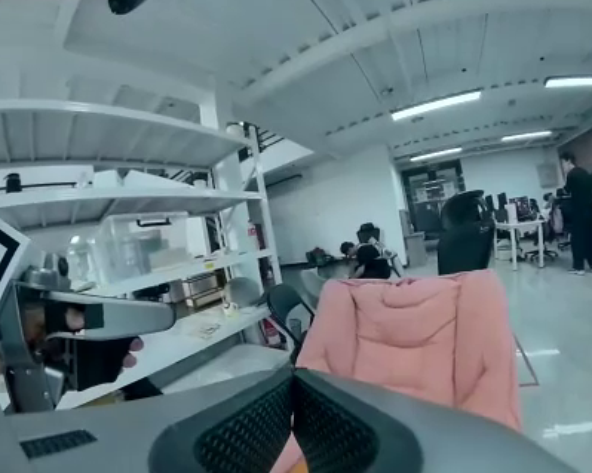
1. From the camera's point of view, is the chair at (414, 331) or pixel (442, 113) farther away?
pixel (442, 113)
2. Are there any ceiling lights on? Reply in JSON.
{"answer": "yes"}
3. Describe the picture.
A wide-angle view from a gripper shows a bright workspace with shelves on the left, a padded seat in front, and desks and people in the background.
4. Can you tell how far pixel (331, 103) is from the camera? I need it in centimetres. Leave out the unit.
305
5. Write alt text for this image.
A gripper points toward a pink padded chair in an open office with white shelving.
